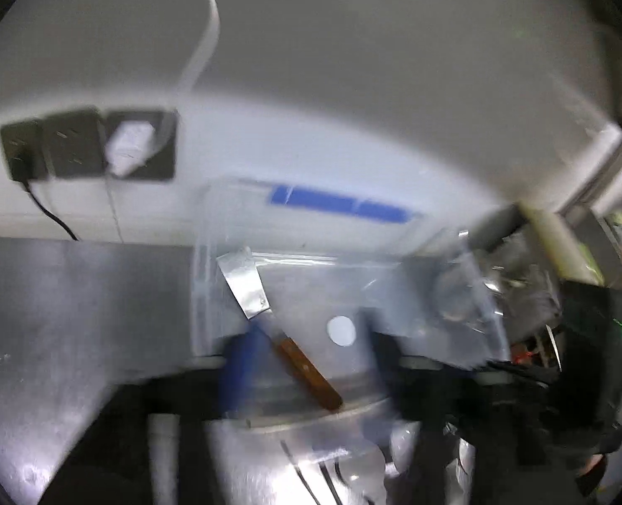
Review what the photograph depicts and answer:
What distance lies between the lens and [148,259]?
31.9 centimetres

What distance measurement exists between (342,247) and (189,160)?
12.17 inches

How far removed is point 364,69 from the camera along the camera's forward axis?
212 millimetres

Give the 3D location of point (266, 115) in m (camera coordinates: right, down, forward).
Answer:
(-0.046, -0.143, 0.239)

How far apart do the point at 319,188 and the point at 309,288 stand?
0.158 metres

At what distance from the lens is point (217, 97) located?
0.682ft

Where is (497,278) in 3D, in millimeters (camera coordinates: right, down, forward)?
(368, 52, 410)

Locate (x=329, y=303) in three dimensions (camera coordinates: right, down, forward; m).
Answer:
(0.029, 0.080, 0.402)

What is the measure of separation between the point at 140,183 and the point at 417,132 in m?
0.359

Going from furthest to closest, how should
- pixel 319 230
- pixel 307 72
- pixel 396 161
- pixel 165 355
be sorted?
pixel 319 230 > pixel 396 161 > pixel 165 355 > pixel 307 72

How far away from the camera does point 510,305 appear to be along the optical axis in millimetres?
518

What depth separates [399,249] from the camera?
53.3 centimetres

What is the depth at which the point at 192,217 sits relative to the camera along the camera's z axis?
0.333 meters

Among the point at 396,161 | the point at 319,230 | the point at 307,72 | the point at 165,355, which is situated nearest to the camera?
the point at 307,72

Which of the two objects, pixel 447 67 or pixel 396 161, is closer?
pixel 447 67

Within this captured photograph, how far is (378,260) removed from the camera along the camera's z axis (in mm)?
507

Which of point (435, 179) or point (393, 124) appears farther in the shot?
point (435, 179)

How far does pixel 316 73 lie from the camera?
0.686ft

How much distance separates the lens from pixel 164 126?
20.8 cm

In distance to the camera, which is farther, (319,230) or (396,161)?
(319,230)

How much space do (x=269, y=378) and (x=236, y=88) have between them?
1.090ft

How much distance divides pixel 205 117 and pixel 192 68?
0.057m
